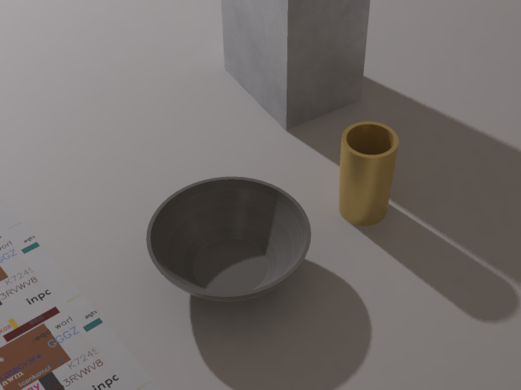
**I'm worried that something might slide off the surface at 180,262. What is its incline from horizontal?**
Around 47 degrees.

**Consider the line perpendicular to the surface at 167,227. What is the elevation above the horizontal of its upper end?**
Around 34 degrees.

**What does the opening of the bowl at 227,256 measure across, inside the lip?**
Around 8.0 centimeters.

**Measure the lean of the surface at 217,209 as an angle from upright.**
Around 39 degrees.

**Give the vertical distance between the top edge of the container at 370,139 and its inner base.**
Around 5.0 centimeters.

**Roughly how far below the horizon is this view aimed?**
Around 44 degrees.

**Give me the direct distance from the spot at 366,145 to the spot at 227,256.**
Around 9.9 centimeters.

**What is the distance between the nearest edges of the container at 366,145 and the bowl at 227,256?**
Around 3.1 centimeters.

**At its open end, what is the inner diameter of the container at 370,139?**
Around 2.6 centimeters.

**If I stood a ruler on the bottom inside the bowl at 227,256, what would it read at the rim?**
Around 2.7 centimeters.

